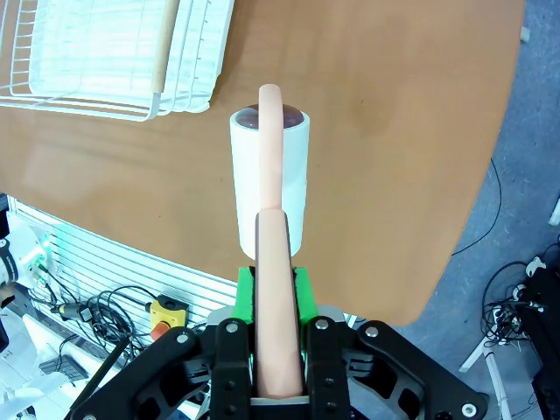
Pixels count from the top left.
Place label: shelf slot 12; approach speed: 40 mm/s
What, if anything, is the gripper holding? It is holding a long, light tan object that looks like a wooden or plastic handle.
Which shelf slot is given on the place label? The place label gives shelf slot 12.
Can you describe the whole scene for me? A black gripper with green pads reaches over a brown table with a rounded edge, holding a long tan object above a white cylinder. A white wire rack sits in the upper left of the view. Around the table there is a blue-grey floor, along with tangled black cables and some equipment, including a small yellow box.
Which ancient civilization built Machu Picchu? The Inca
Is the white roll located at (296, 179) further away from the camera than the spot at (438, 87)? No
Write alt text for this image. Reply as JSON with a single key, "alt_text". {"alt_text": "View from above of a black gripper with green pads holding a long tan object over a brown table, with a white cylinder and a white wire rack nearby."}
